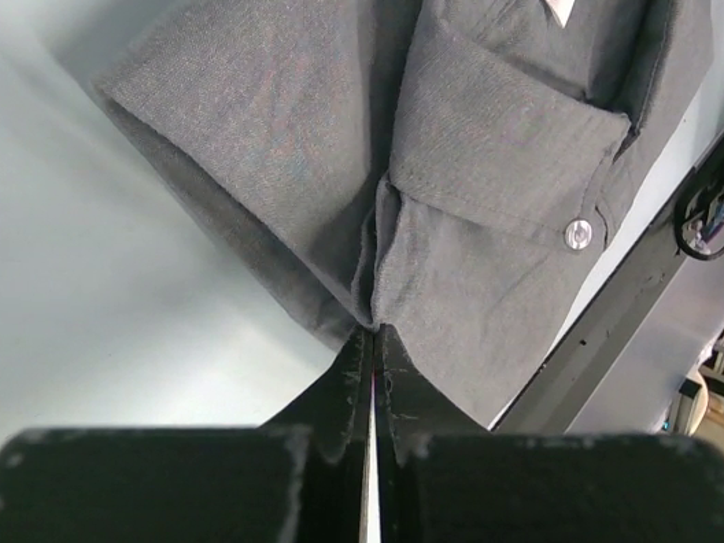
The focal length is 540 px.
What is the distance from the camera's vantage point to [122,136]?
12.6cm

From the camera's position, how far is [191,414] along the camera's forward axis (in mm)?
170

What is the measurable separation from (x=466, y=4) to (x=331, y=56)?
0.05 metres

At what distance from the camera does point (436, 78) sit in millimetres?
151

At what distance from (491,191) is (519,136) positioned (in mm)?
19

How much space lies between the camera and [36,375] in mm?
133

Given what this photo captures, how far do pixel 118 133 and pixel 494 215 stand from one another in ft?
0.38

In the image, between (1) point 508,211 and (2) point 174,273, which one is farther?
(1) point 508,211

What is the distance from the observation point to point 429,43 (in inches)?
5.83

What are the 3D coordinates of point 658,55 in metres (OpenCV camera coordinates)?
(0.119, -0.086, 0.210)

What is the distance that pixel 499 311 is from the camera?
21.4 centimetres

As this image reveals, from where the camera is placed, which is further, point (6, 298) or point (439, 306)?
point (439, 306)

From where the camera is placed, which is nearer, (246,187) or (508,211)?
(246,187)

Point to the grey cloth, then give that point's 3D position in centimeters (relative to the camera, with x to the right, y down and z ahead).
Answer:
(450,303), at (3.2, 1.1, 19.3)

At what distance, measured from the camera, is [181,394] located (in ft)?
0.54

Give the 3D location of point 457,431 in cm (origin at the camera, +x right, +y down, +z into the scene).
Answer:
(1.4, 2.3, 7.9)

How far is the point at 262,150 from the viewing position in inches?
5.10

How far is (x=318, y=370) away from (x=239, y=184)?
0.10 metres
